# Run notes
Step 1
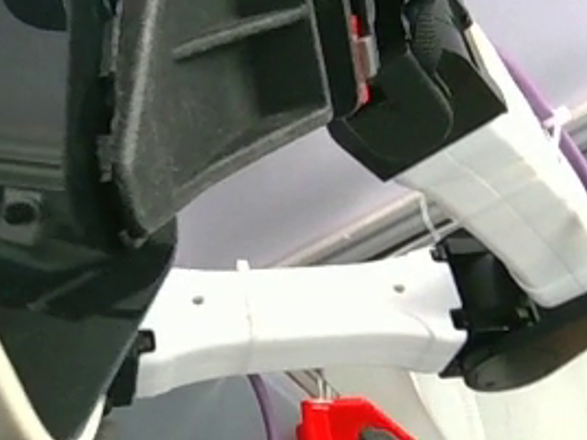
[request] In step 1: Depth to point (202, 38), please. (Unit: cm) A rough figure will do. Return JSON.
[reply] {"value_cm": 17}
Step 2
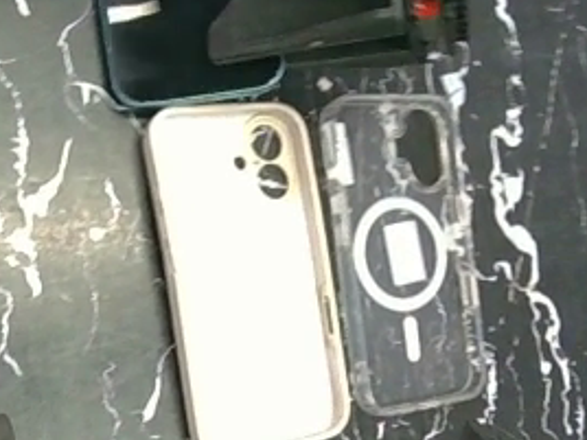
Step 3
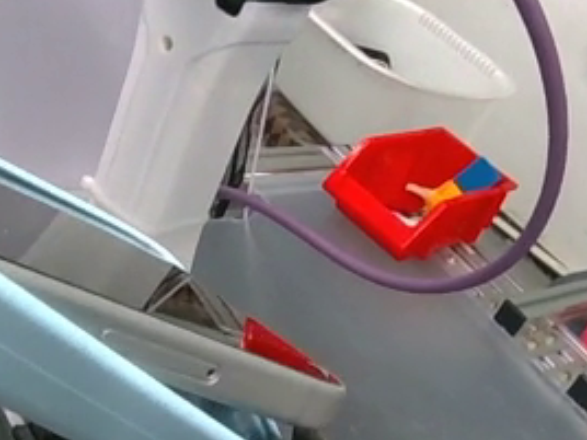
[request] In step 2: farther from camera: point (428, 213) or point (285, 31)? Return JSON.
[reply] {"value": "point (428, 213)"}
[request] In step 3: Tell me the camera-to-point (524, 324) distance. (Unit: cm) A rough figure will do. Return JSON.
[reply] {"value_cm": 85}
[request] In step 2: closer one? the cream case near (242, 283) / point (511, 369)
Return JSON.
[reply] {"value": "cream case near (242, 283)"}
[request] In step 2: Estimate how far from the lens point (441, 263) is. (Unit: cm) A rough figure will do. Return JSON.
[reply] {"value_cm": 44}
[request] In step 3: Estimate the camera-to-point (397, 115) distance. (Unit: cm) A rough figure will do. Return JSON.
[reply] {"value_cm": 114}
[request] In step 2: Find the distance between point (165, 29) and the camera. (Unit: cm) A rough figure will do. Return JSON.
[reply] {"value_cm": 38}
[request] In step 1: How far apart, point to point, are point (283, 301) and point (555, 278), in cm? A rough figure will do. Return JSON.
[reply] {"value_cm": 15}
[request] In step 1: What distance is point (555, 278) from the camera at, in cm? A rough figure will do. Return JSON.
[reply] {"value_cm": 46}
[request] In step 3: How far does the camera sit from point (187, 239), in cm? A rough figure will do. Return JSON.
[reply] {"value_cm": 46}
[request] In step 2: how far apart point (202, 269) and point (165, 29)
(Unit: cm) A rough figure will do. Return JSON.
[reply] {"value_cm": 10}
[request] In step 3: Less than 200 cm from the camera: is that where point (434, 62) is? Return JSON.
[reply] {"value": true}
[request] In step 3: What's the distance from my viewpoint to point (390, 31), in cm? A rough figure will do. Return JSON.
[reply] {"value_cm": 124}
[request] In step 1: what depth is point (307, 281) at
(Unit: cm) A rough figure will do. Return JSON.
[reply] {"value_cm": 50}
